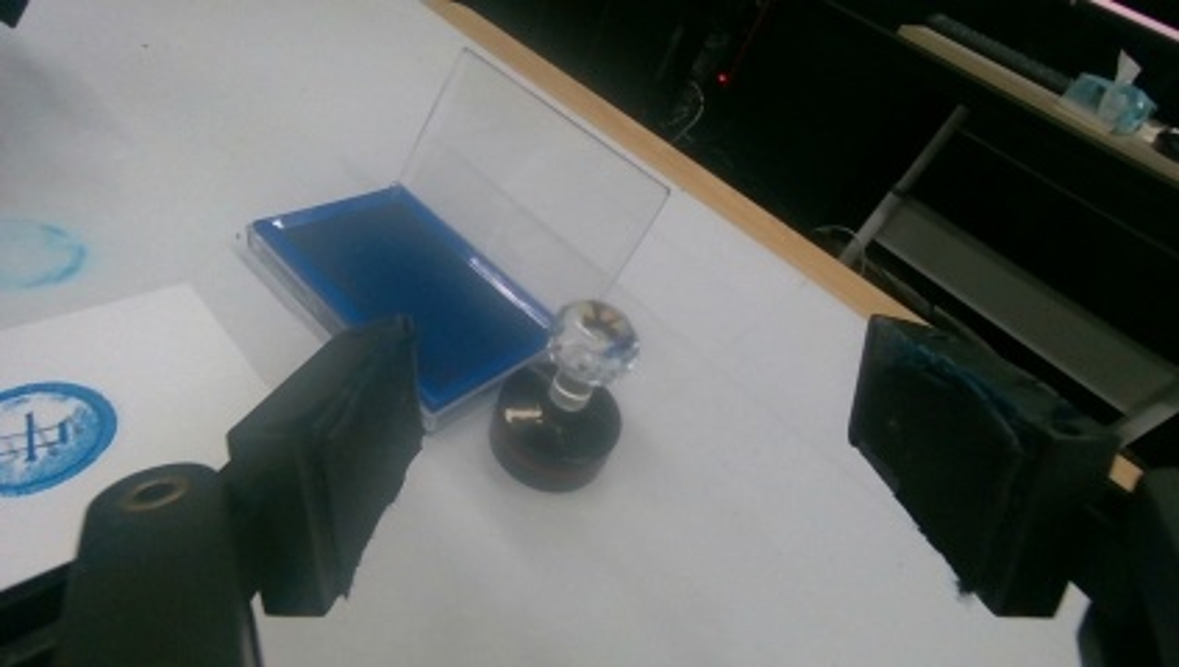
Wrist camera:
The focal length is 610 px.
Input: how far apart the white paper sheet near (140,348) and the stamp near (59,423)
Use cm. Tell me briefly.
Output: Straight-line distance, the white paper sheet near (140,348) to the stamp near (59,423): 3.9 centimetres.
